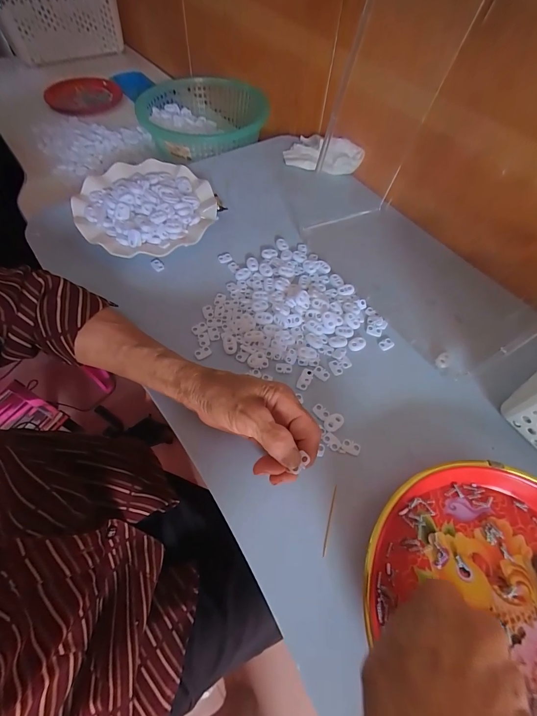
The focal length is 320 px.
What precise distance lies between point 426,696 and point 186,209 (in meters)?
0.502

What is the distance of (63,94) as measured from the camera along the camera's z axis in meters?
0.784

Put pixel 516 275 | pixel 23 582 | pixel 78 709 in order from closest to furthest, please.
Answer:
pixel 23 582 → pixel 78 709 → pixel 516 275

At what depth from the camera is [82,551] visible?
28.8 centimetres

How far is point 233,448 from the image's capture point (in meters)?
0.309

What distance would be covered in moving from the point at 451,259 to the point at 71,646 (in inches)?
23.78

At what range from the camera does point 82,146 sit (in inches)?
25.52

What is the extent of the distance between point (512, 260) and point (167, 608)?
1.963 ft

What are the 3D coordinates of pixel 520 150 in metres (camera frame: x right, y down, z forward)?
(0.271, -0.224, 0.344)

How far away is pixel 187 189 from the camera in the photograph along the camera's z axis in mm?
466

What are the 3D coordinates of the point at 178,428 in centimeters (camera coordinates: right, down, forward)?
(-8.9, 6.9, 31.3)

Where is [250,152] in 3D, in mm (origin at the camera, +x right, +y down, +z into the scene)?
(-33, -374, 579)

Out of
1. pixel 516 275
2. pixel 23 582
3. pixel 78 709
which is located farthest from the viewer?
pixel 516 275

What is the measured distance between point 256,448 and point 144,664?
24.7 centimetres

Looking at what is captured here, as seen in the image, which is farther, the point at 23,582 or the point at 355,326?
the point at 355,326

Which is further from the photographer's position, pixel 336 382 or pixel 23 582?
pixel 336 382

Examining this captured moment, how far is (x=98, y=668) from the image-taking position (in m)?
0.301

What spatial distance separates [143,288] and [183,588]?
1.179 feet

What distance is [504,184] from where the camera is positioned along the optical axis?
374 mm

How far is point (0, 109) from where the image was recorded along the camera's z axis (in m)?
0.721

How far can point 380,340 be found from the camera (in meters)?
0.385

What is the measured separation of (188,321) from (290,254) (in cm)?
17.1

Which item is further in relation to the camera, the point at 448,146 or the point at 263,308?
the point at 448,146
